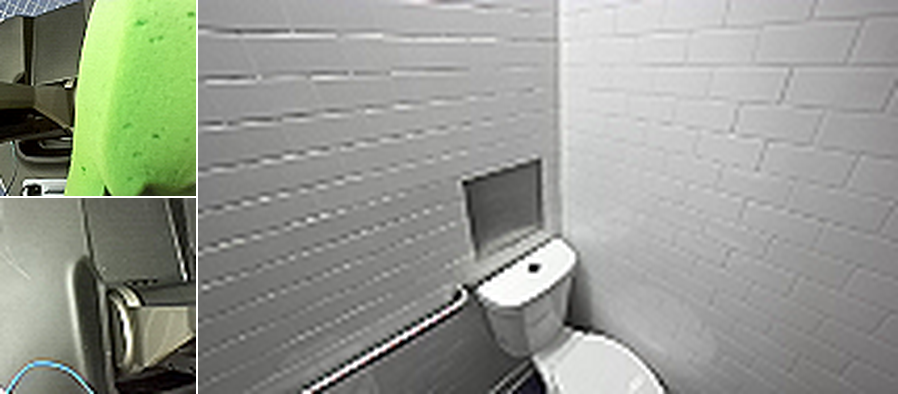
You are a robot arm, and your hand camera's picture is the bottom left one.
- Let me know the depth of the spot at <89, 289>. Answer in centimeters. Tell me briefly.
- The spot at <89, 289> lies at roughly 39.7 cm from the camera.
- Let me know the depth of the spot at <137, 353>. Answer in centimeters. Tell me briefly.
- The spot at <137, 353> lies at roughly 33.5 cm from the camera.
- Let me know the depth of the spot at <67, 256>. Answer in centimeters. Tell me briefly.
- The spot at <67, 256> lies at roughly 42.2 cm from the camera.
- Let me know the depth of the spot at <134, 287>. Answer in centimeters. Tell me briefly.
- The spot at <134, 287> lies at roughly 37.6 cm from the camera.
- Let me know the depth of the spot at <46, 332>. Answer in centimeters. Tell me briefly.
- The spot at <46, 332> lies at roughly 39.5 cm from the camera.
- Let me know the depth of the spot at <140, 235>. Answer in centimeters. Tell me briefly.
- The spot at <140, 235> lies at roughly 50.1 cm from the camera.
